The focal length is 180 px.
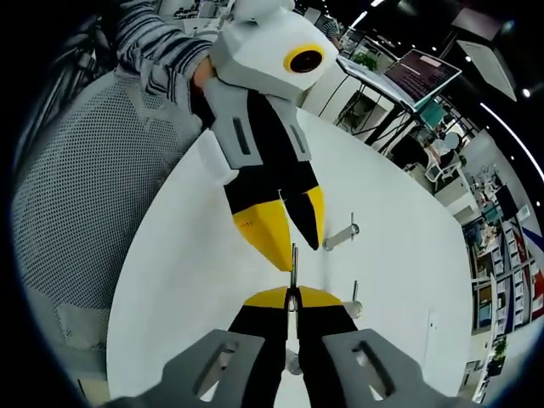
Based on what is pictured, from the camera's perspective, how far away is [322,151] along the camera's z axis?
13.97 inches

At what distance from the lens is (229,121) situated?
0.090 metres

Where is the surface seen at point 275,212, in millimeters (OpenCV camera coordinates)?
(-4, 3, 99)

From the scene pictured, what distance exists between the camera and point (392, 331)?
0.213 metres

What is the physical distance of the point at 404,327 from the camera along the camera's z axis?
0.731ft

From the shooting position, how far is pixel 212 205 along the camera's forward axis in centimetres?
21.7

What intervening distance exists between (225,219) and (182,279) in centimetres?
9.0

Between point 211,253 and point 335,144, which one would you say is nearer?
point 211,253

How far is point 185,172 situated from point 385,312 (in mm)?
379

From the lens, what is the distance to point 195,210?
0.205 meters

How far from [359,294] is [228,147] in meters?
0.258

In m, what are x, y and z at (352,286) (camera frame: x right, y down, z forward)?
(0.101, 0.115, 0.231)

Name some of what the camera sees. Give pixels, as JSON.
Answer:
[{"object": "thin cotter pin", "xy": [294, 260]}]

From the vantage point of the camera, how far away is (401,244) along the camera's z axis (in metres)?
0.318

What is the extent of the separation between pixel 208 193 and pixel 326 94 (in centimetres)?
186.0

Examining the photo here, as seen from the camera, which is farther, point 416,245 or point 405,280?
point 416,245

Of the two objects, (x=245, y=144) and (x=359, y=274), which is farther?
(x=359, y=274)

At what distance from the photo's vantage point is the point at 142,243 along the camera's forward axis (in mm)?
159
